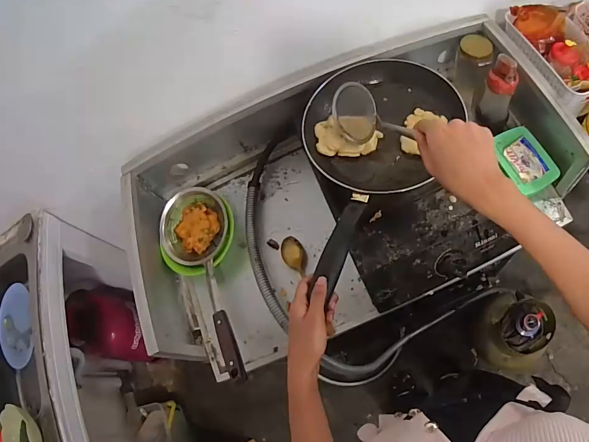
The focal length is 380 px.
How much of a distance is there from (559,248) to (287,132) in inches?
24.85

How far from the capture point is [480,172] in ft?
1.080

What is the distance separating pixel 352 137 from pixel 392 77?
13.4 centimetres

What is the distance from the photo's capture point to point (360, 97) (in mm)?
540

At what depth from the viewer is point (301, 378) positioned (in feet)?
1.285

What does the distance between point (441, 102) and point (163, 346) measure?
0.598 metres

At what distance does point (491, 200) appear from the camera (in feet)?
1.063

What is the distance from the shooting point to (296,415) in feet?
1.260

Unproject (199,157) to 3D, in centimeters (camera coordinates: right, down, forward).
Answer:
(-21.4, -13.7, 82.2)

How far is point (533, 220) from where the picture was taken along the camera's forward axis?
29.7cm

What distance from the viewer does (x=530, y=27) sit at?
562 millimetres

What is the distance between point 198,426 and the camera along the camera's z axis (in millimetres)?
1268

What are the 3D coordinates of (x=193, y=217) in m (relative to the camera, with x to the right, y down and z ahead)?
(-0.210, -0.008, 0.763)

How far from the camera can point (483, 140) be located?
337 mm

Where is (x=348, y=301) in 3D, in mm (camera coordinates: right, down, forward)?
(93, 141, 656)

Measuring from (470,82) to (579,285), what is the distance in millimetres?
537
